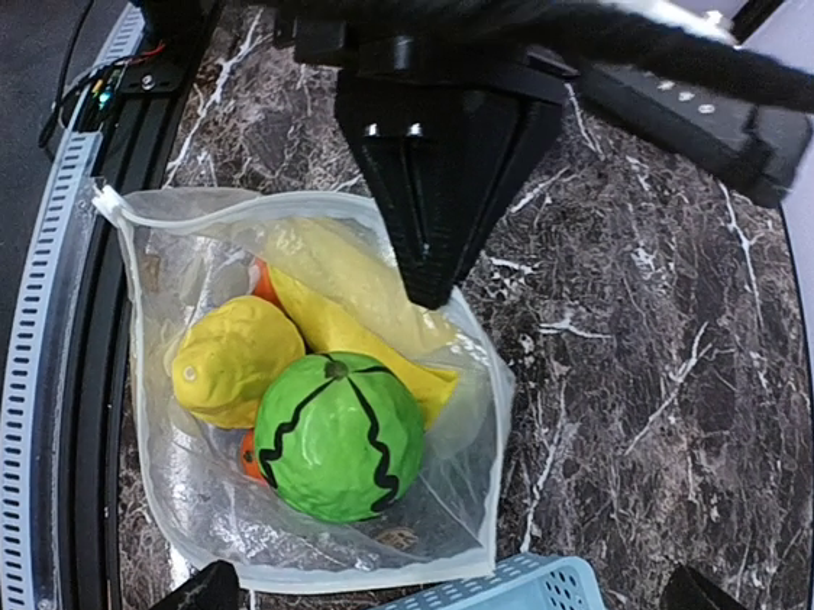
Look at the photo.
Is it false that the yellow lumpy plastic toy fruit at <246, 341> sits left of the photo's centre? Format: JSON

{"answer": "no"}

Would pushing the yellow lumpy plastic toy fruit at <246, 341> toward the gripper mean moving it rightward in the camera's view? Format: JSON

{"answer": "yes"}

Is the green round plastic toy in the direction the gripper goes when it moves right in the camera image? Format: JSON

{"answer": "no"}

